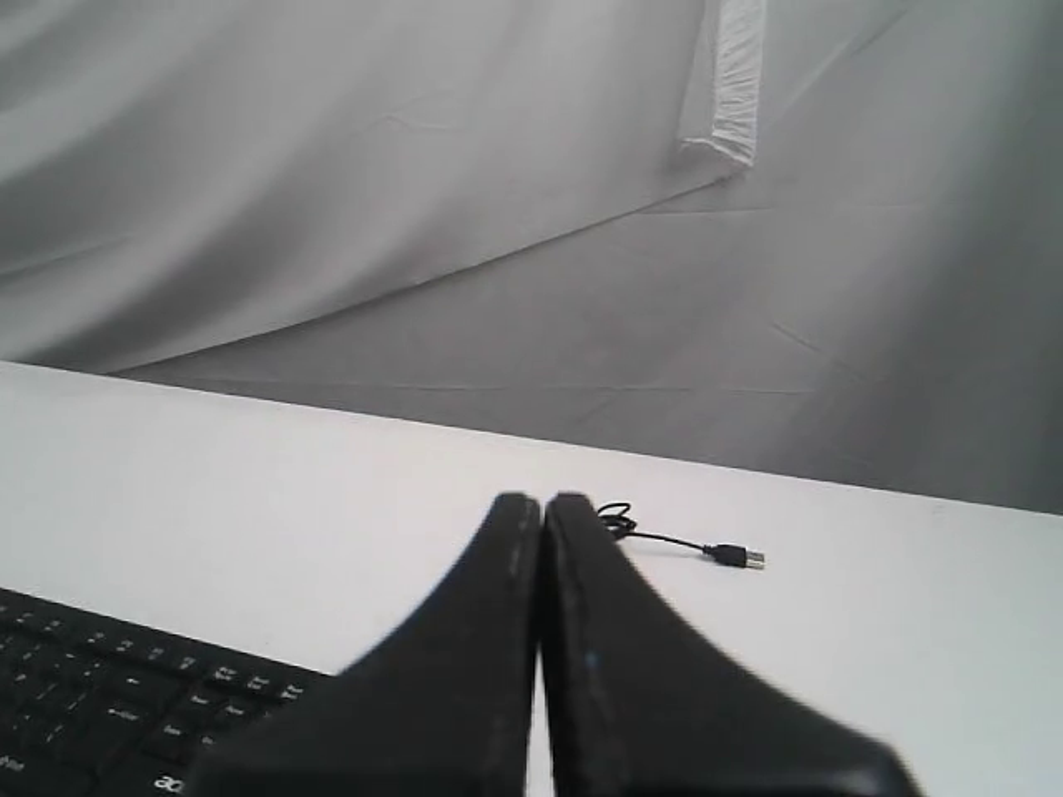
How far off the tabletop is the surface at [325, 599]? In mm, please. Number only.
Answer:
0
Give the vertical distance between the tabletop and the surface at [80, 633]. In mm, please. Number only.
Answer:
26
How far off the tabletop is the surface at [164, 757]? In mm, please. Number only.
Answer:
25
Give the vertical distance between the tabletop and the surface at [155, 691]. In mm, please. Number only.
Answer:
27
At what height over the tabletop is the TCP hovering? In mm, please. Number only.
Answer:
241
